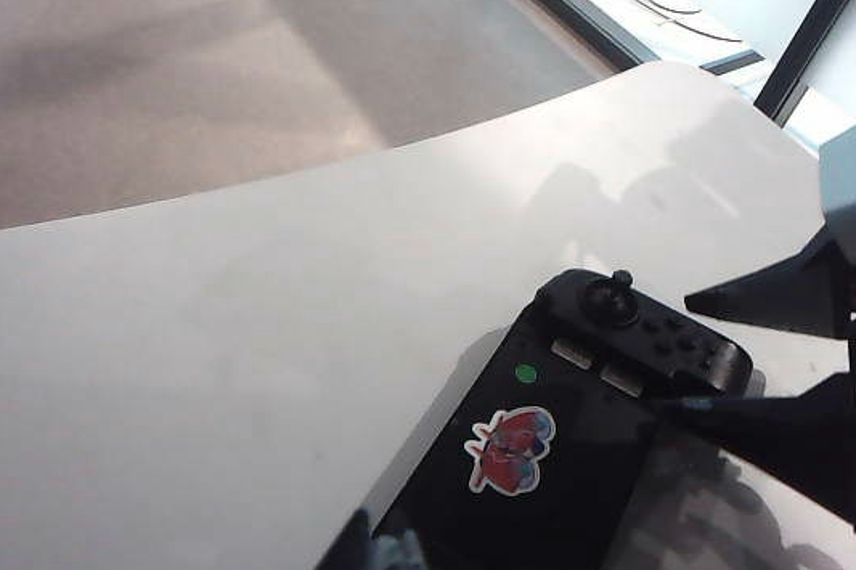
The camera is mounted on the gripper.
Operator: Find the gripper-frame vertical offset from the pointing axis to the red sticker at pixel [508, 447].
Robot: Down by 142mm.
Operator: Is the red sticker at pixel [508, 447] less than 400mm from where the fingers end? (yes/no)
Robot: Yes.
